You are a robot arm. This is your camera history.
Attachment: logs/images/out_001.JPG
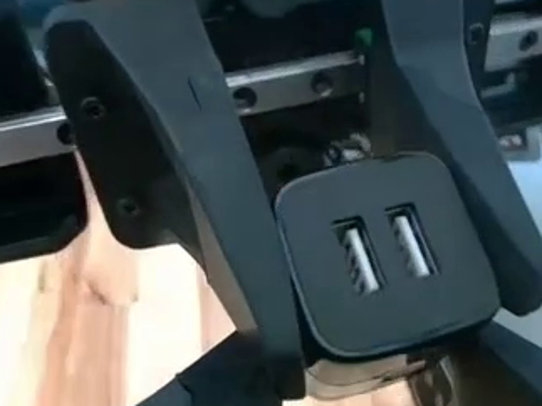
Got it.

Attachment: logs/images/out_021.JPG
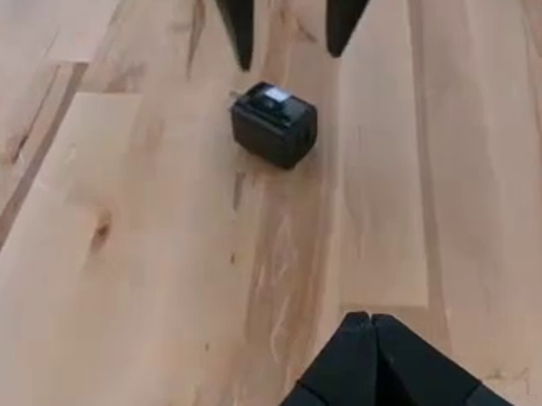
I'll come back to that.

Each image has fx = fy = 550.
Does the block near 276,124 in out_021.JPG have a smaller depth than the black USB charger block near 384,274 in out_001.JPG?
no
